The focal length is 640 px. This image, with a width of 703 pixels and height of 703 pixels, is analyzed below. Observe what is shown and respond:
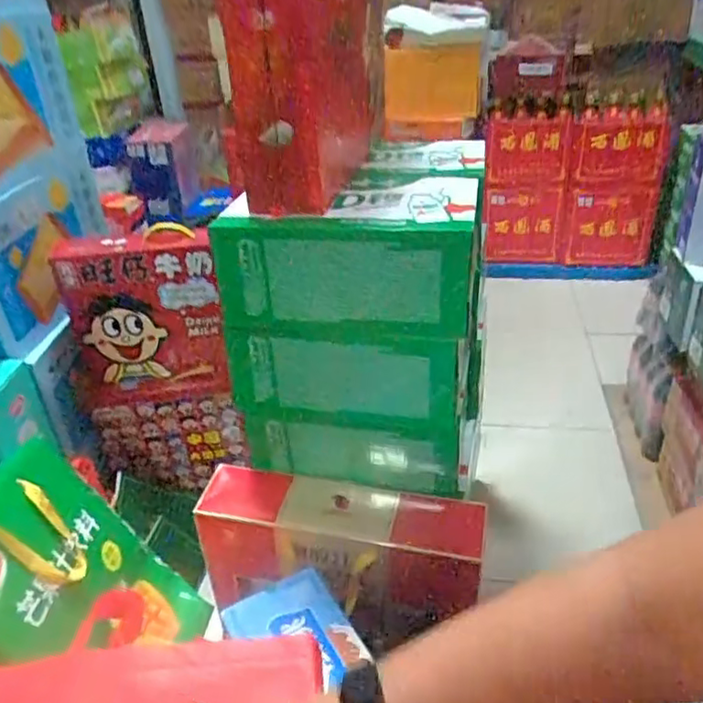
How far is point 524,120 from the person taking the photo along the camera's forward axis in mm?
2052

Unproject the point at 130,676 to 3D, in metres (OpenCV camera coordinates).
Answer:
(-0.169, 0.249, 0.485)

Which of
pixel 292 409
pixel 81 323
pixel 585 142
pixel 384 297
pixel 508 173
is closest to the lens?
pixel 384 297

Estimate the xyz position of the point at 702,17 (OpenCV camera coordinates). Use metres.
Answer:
(0.974, -0.925, 1.763)

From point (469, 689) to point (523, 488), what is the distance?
4.464 ft

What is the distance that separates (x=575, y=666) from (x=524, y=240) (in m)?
2.088

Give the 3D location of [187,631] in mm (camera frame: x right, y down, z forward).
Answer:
(-259, 441, 1003)

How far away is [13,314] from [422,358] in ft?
2.193

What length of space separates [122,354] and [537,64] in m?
1.273

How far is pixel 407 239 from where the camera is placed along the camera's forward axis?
0.748 meters

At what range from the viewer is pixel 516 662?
36.4 cm

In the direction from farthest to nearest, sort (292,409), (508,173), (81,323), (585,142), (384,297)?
1. (508,173)
2. (585,142)
3. (81,323)
4. (292,409)
5. (384,297)

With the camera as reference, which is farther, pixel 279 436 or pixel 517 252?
pixel 517 252

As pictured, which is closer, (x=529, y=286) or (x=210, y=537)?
(x=210, y=537)

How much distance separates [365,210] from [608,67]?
1.591 m

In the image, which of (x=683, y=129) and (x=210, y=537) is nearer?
(x=210, y=537)

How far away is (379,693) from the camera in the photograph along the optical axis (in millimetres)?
377

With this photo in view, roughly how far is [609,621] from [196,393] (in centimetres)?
96.3

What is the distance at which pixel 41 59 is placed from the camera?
1.022 meters

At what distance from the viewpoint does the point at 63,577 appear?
2.805ft

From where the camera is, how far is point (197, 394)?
1203mm

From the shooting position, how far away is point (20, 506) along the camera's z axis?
0.853m

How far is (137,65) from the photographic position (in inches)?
82.80
